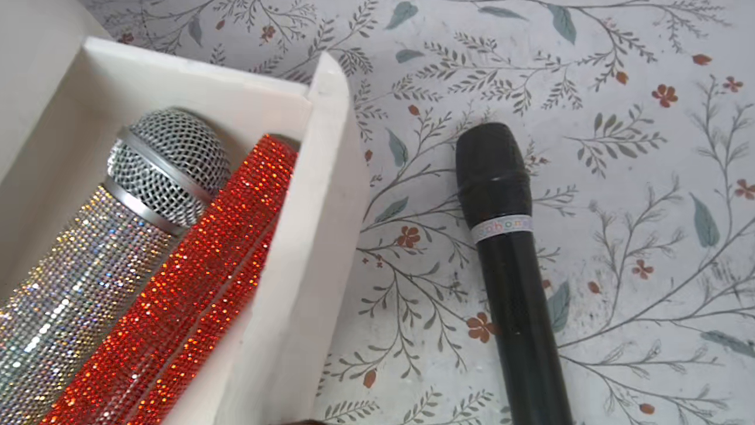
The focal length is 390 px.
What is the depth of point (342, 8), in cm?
34.3
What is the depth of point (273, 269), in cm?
13.2
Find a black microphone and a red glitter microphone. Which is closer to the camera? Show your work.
Black microphone: pixel (513, 280), depth: about 23.4 cm
Red glitter microphone: pixel (177, 330), depth: about 16.3 cm
Comparison: 16.3 < 23.4
Closer to the camera: red glitter microphone
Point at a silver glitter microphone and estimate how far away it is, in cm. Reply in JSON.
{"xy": [57, 318], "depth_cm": 15.9}
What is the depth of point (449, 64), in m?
0.315
